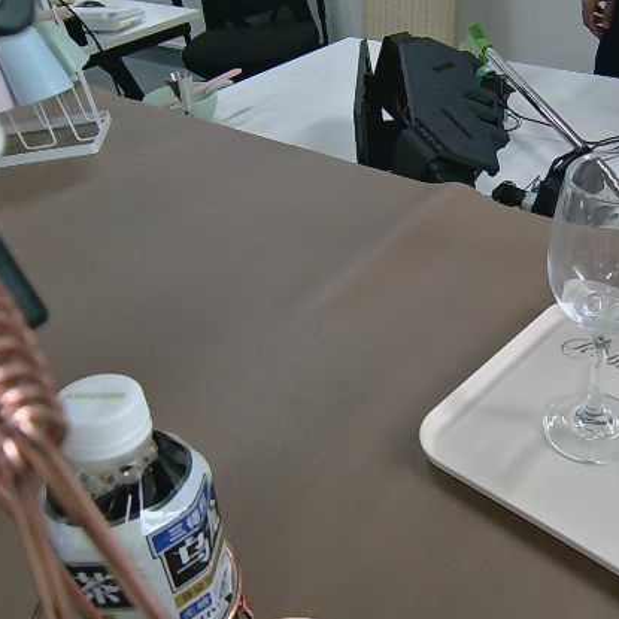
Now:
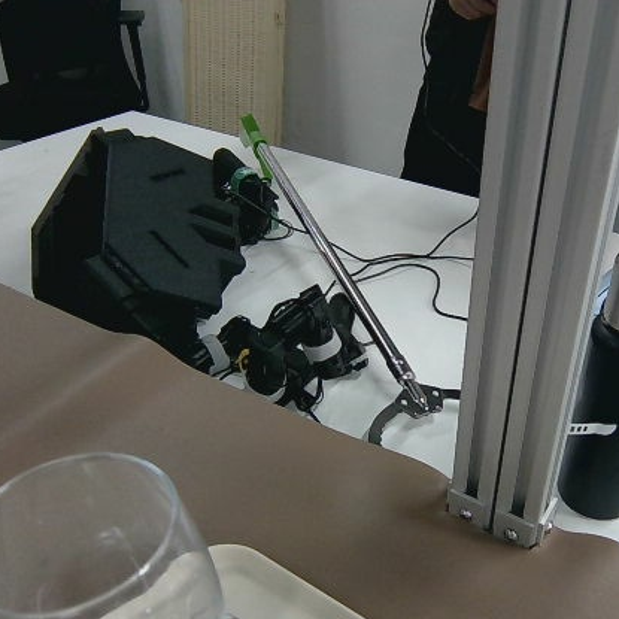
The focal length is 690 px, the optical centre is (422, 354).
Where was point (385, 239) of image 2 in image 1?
[606, 125]
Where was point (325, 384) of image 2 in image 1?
hidden
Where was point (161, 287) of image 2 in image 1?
[458, 151]
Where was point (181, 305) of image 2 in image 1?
[469, 167]
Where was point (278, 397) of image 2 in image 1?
hidden
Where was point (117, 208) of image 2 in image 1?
[416, 91]
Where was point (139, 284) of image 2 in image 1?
[443, 148]
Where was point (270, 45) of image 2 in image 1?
out of view
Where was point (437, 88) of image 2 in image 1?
out of view
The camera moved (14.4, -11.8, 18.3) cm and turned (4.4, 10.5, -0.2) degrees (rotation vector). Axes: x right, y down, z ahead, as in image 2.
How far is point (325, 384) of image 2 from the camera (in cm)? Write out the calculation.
Same point in image 1: hidden, so can't triangulate
Depth by eye ≈ 74.2 cm
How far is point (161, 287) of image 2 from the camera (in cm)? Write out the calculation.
Same point in image 1: (458, 151)
Lens distortion: small
Without the rotation = (458, 151) rotated by (-4.4, -10.5, 0.2) degrees = (332, 206)
Disparity in x = 332 - 161 = 171 px
Pixels from centre = 332 - 422 = -90 px
Depth = (focal length · move right - pixels from centre · move ahead) / disparity = (690 · 14.4 - (-90) · 18.3) / 171 = (9936 - (-1647)) / 171 = 11583 / 171 = 67.7 cm
